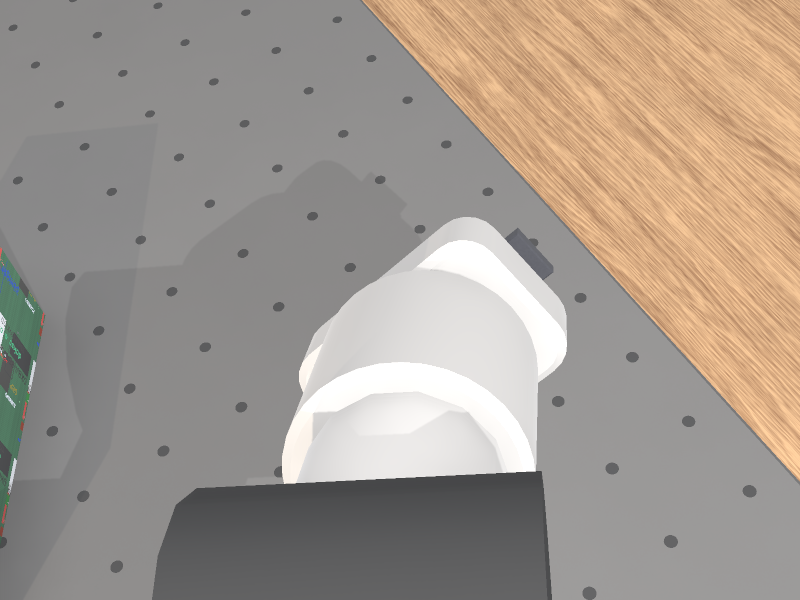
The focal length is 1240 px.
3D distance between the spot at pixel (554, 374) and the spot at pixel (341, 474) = 28.0 centimetres
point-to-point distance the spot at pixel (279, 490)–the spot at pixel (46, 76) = 51.4 centimetres
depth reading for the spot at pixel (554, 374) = 56.5 centimetres
